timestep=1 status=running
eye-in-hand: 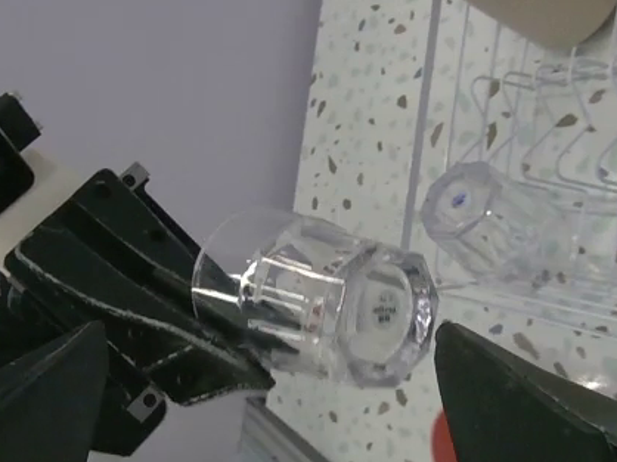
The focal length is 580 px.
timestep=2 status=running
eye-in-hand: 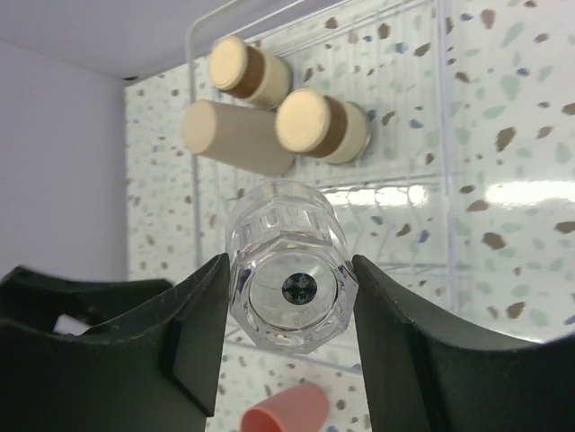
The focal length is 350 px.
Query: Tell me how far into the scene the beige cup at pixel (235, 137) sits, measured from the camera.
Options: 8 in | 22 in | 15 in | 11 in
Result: 15 in
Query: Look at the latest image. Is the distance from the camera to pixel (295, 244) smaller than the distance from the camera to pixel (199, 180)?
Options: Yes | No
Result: Yes
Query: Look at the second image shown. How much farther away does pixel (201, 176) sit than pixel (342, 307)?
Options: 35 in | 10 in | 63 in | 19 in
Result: 19 in
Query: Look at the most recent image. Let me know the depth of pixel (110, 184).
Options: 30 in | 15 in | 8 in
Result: 30 in
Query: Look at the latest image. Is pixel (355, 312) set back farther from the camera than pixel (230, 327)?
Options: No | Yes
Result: No
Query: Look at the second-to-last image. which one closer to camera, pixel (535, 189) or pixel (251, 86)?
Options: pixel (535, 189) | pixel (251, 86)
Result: pixel (535, 189)
